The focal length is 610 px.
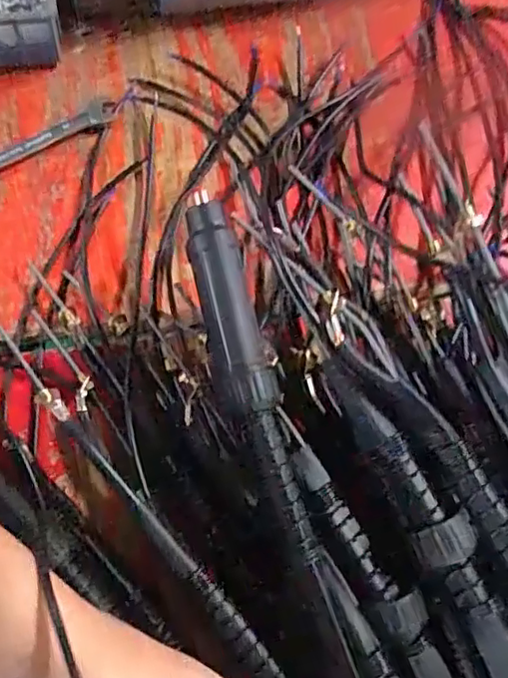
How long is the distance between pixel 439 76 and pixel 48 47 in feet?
0.92

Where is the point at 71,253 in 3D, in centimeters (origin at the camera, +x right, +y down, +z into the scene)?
(-12.5, -5.8, 40.2)

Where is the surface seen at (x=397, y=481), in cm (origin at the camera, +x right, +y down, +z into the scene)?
(6.8, 7.1, 31.0)

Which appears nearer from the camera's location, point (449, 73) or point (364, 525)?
point (364, 525)

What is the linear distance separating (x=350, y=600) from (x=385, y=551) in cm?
3.0

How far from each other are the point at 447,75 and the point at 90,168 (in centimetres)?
26.6

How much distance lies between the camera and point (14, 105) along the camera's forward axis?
0.43 meters

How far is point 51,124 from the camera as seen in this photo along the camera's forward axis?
0.43 m

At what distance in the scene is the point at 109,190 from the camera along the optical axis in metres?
0.42

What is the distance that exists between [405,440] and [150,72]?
0.32 meters

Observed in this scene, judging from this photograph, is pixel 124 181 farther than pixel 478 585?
Yes

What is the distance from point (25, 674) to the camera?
0.23 m

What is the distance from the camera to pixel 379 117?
450 millimetres

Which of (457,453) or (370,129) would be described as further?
(370,129)

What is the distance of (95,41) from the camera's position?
1.472 feet

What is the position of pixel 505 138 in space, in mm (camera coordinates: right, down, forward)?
(173, -140, 463)

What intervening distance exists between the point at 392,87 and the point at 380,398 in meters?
0.26

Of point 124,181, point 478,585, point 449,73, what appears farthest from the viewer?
point 449,73

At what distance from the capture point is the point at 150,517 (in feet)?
1.04

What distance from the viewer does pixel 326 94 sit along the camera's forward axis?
0.45m

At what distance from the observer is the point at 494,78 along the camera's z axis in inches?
18.72

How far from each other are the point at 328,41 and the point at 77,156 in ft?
0.68

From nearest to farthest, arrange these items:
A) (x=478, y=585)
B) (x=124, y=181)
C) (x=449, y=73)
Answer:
1. (x=478, y=585)
2. (x=124, y=181)
3. (x=449, y=73)
